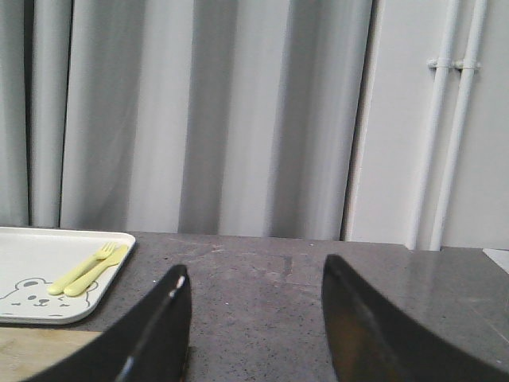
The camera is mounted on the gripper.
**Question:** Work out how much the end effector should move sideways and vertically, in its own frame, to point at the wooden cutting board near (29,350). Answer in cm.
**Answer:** 22.1 cm to the left / 21.7 cm down

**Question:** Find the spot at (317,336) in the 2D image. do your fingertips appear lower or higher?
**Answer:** higher

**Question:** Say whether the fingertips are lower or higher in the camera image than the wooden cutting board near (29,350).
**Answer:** higher

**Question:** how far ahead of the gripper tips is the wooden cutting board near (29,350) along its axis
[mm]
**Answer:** 202 mm

